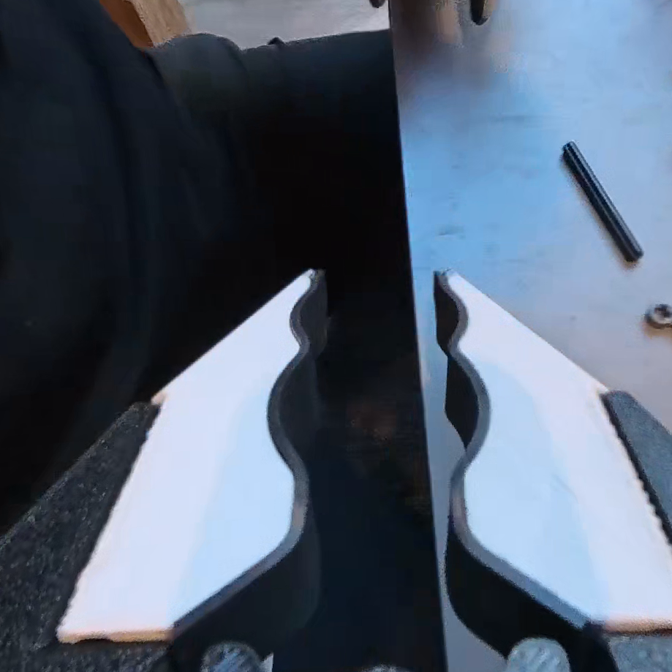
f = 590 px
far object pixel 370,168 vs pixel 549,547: Pixel 370,168
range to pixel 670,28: 20.8 cm
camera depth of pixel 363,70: 38.1 cm
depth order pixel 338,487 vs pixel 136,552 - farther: Pixel 338,487
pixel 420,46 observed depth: 22.3 cm
